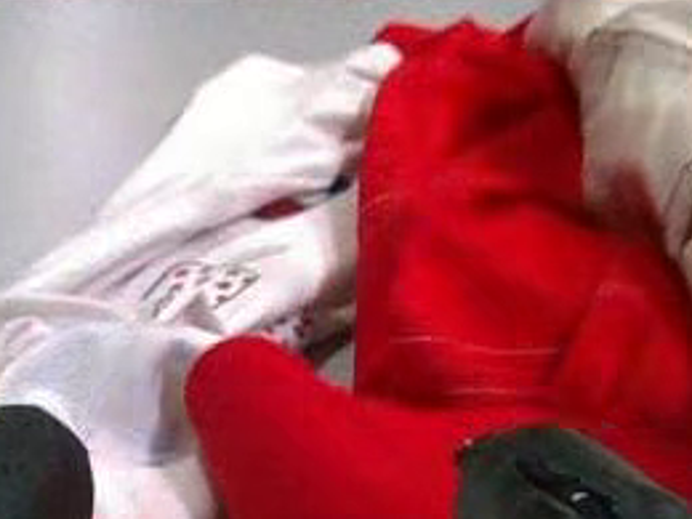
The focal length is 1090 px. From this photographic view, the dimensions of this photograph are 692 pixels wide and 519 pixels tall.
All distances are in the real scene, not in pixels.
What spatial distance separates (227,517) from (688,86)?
8.65 inches

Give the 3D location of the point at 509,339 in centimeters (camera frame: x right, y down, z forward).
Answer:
(4.4, 2.3, 30.6)

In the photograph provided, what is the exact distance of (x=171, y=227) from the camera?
1.241 feet

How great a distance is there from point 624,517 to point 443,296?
0.781 feet

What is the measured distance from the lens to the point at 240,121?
490 millimetres

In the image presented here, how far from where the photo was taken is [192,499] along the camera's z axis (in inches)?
8.20

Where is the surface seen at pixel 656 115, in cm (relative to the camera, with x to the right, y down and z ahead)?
(9.2, -4.2, 35.1)

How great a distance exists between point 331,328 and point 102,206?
132 mm

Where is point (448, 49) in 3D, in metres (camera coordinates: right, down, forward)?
(0.050, -0.104, 0.579)

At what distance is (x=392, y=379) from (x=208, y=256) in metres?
0.10

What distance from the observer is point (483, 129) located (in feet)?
1.55

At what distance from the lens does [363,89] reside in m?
0.49

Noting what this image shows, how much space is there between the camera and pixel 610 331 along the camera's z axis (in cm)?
30.1

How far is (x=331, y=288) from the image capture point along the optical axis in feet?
1.24

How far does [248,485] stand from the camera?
0.20 meters

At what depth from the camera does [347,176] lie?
0.45 m
